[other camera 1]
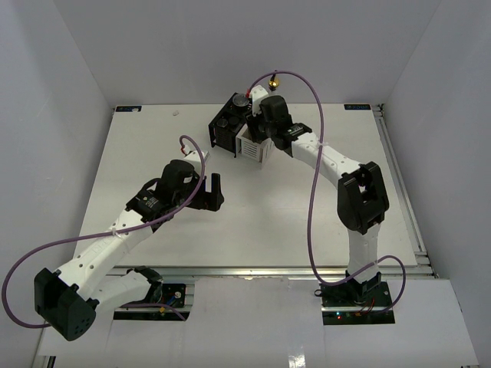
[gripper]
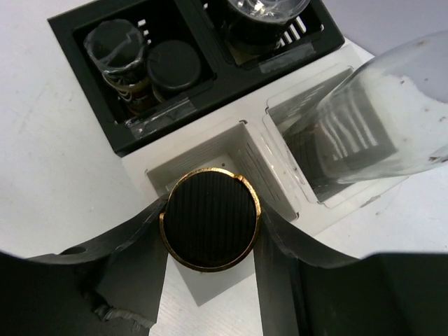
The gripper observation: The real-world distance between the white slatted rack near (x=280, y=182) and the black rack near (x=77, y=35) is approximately 6.9 in.
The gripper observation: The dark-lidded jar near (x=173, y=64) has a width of 1.5 in.
